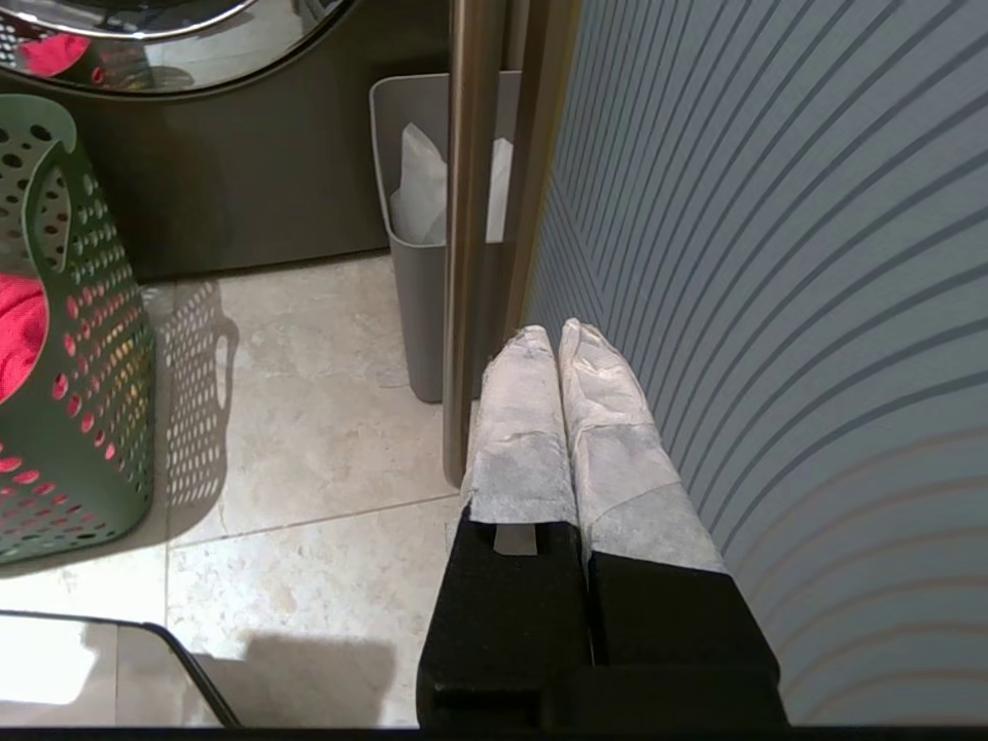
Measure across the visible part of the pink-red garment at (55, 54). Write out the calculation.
True size ≈ 6.3 cm
Endpoints: (23, 62), (86, 47)
Apparent size = √((86 - 23)² + (62 - 47)²) = 65 px
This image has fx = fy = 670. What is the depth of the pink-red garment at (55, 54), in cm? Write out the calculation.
Depth = focal length · true size / apparent size = 670 · 6.3 / 65 = 64.9 cm
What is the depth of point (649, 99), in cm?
29.3
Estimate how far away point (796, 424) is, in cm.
23.7
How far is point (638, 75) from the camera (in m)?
0.299
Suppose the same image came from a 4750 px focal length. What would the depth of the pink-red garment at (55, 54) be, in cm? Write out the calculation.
Depth = focal length · true size / apparent size = 4750 · 6.3 / 65 = 460.4 cm
